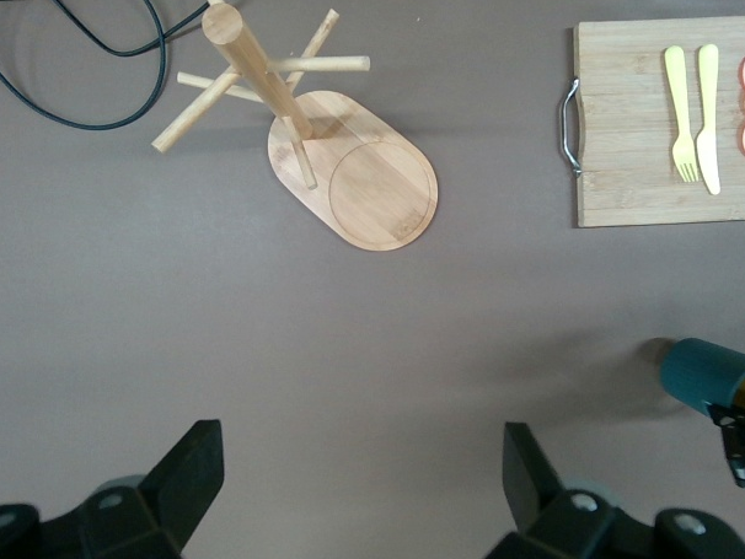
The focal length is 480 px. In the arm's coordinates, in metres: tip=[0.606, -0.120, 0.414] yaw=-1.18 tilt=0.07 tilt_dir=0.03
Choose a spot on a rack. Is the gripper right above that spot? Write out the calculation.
Rack: at (365, 178)
Going straight down, the gripper lands at: (376, 311)
Error right in the image ~ -0.010 m
Error up in the image ~ 0.160 m
Image right, in the arm's axes = (cos(yaw), sin(yaw)) = (cos(-1.18), sin(-1.18)) = (0.381, -0.925)
Image up, in the arm's axes = (-sin(yaw), cos(yaw)) = (0.925, 0.381)
Move = error right * image right + error up * image up = -0.010 * (0.381, -0.925) + 0.160 * (0.925, 0.381) = (0.144, 0.070) m
New position = tip + move = (0.606, -0.120) + (0.144, 0.070) = (0.750, -0.050) m
Distance to move = sqrt(0.144**2 + 0.070**2) = 0.160 m
Lined up (within 0.02 m)? 0.160 >= 0.02, so no
